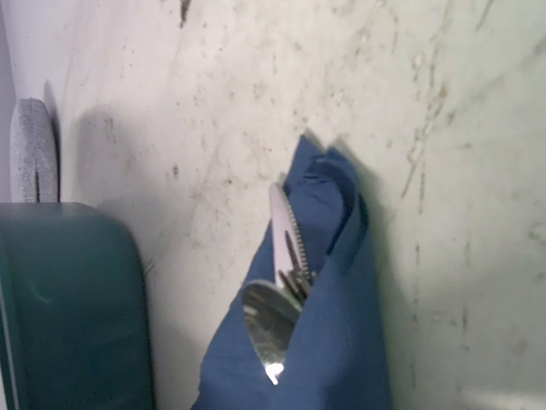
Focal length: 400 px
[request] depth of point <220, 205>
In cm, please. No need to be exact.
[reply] Approx. 16 centimetres
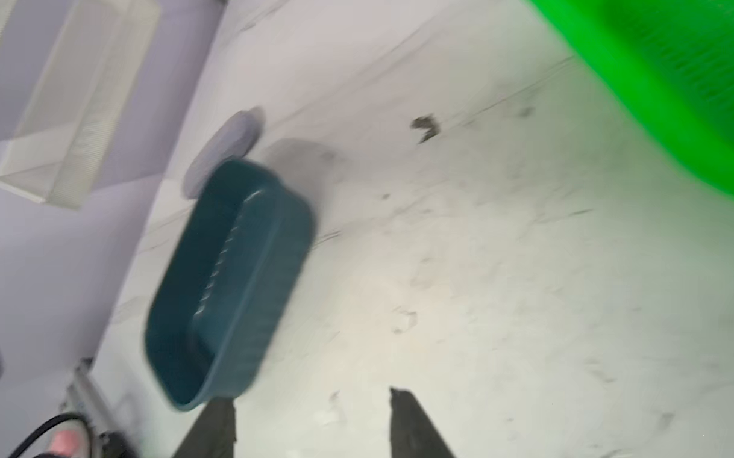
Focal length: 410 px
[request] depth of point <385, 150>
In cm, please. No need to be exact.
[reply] Approx. 41 centimetres
